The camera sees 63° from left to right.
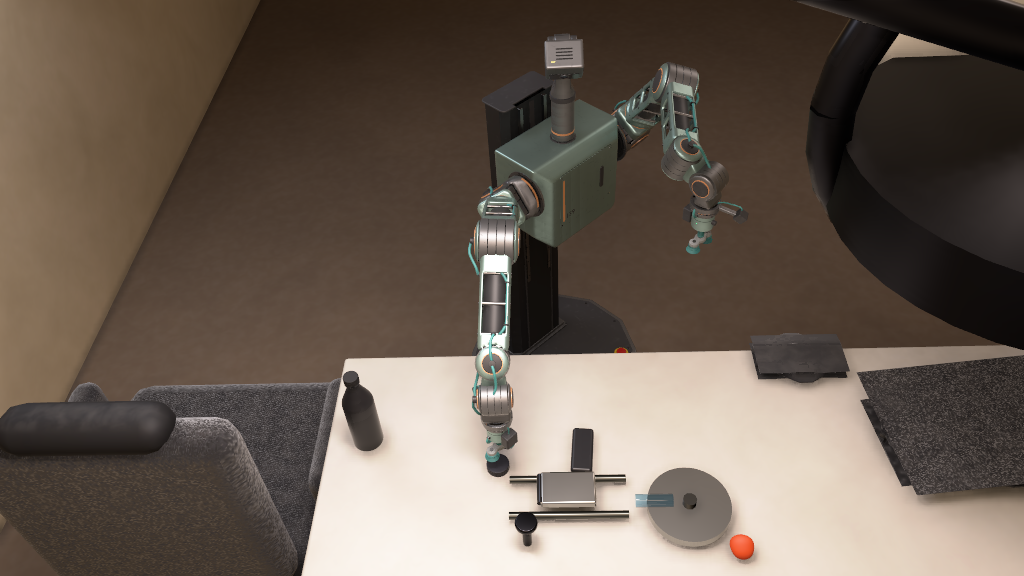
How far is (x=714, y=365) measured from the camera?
6.894 ft

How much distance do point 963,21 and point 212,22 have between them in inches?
172.98

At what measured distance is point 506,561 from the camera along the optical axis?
5.766 ft

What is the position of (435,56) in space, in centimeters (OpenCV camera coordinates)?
(-44.3, -134.0, 482.5)

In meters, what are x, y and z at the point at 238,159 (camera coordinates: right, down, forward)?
(-1.378, -0.648, 4.199)

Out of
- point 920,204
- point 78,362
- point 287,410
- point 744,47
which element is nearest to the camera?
point 920,204

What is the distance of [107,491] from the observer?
1.740 metres

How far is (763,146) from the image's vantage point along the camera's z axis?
159.97 inches

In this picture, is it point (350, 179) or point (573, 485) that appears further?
point (350, 179)

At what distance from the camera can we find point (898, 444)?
186.0cm

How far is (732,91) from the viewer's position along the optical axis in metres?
4.417

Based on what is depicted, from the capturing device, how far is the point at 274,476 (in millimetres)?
2285

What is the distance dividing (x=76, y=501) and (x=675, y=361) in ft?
4.625

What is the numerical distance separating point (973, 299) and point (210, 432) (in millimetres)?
1370

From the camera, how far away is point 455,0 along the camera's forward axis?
5.307 metres

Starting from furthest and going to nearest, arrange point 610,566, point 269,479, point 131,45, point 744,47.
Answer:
point 744,47
point 131,45
point 269,479
point 610,566

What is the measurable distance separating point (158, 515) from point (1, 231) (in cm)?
154.4

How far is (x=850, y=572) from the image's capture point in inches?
67.10

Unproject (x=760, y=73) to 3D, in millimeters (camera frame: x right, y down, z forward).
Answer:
(1350, -1165, 4528)

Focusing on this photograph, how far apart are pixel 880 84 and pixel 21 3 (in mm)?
2893

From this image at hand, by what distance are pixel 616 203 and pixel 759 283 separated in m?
0.764

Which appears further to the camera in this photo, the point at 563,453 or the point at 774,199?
the point at 774,199
